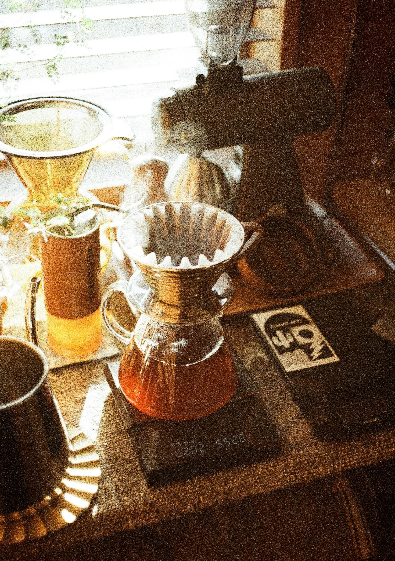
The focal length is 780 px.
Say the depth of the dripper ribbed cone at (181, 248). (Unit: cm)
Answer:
around 75 centimetres
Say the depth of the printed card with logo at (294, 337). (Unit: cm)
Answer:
around 86 centimetres
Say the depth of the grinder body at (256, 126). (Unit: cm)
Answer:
around 86 centimetres
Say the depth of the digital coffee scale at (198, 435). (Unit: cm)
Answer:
around 73 centimetres
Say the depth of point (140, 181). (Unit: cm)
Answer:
around 86 centimetres
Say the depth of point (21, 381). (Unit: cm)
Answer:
around 67 centimetres
